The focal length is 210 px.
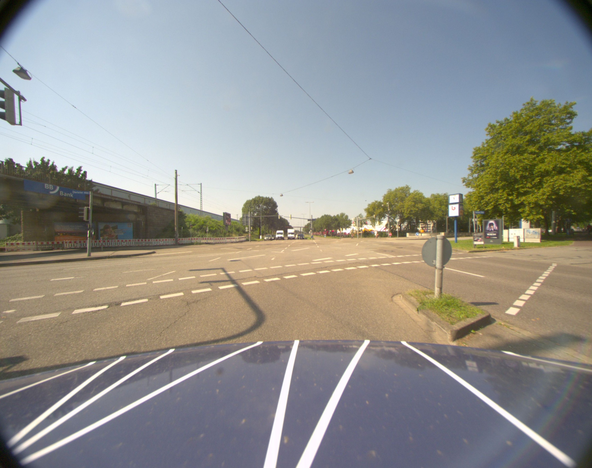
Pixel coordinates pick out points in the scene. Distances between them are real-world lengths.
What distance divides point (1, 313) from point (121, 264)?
819cm

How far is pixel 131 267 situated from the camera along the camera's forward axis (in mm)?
10600

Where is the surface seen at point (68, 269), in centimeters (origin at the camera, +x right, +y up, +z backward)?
(-1134, -166, -1030)

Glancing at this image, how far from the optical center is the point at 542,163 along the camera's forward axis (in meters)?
23.3

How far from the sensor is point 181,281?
7.36 meters

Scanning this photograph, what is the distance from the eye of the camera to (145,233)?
104 ft

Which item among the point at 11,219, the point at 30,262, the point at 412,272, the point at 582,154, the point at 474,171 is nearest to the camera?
the point at 412,272

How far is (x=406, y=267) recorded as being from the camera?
30.9 feet

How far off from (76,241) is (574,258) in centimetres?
4472

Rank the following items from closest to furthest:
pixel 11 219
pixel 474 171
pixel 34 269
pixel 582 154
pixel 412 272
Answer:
1. pixel 412 272
2. pixel 34 269
3. pixel 582 154
4. pixel 474 171
5. pixel 11 219

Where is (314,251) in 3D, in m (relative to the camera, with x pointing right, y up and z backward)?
(1.41, -1.25, -16.60)

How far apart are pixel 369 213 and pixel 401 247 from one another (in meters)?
55.2

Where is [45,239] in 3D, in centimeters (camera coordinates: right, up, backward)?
(-3054, -38, -2521)

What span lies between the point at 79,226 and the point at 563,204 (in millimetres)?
66255

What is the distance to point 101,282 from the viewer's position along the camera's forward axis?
7.42 m

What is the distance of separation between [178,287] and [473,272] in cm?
1096

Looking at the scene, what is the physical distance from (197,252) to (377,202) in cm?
6330

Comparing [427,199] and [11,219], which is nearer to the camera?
[11,219]

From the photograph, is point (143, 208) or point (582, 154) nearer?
point (582, 154)

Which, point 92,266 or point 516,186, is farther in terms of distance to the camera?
point 516,186

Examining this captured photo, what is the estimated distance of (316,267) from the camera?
958 centimetres

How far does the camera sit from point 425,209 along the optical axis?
225ft

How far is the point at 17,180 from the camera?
655 inches
